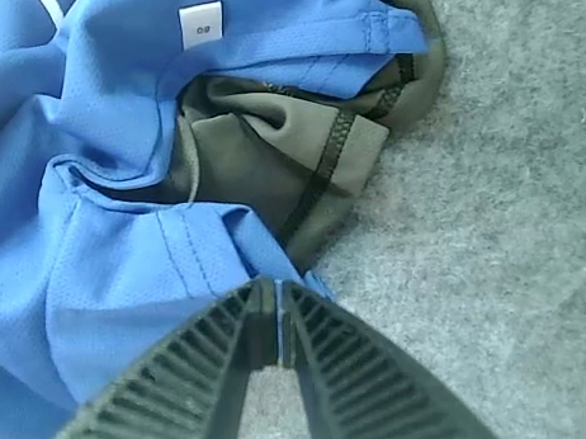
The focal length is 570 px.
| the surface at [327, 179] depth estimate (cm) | 20 |
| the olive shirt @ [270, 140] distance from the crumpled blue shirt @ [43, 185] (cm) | 7 |
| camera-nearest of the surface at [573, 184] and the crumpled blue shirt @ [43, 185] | crumpled blue shirt @ [43, 185] |
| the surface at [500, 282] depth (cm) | 21 |
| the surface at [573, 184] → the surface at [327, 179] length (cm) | 9 |
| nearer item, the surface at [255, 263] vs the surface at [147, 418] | surface at [147, 418] |
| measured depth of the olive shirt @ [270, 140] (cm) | 19 |
